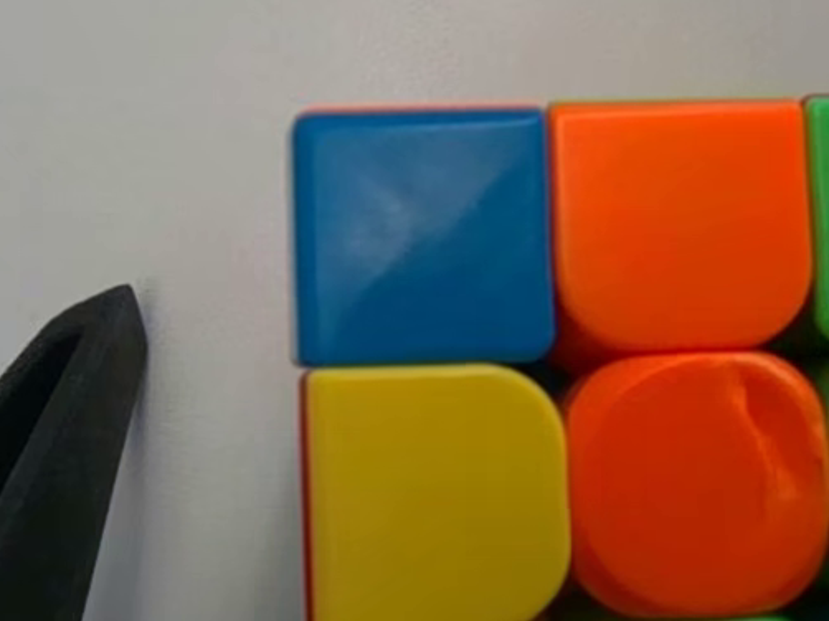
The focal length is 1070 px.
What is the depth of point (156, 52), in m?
0.135
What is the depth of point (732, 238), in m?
0.076
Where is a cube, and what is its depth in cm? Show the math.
Pixel: (687, 494)
Edge pixels: (693, 351), (708, 617)
Span in pixels = √((708 - 693)² + (617 - 351)²) = 266 px
Actual span ≈ 1.8 cm
Depth = focal length · actual span / span in pixels = 1070 · 1.8 / 266 = 7.2 cm
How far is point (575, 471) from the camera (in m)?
0.074
